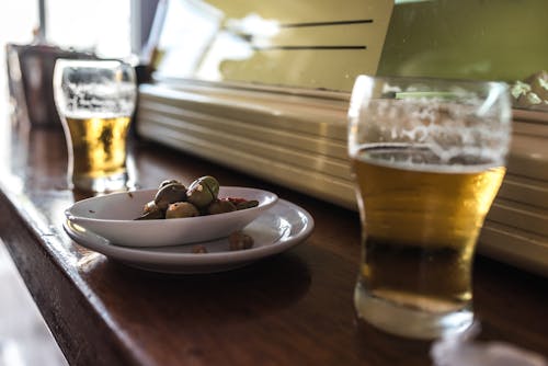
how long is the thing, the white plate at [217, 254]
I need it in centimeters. 13.8cm, roughly.
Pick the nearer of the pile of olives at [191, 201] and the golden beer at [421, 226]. It's the golden beer.
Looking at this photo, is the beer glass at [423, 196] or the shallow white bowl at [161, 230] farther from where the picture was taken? The shallow white bowl, I'd say.
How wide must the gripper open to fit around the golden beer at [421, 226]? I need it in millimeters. It's about 59mm across.
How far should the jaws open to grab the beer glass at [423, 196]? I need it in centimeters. Looks like 6.8cm.
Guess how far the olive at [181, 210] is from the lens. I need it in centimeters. Its depth is about 52.1cm.
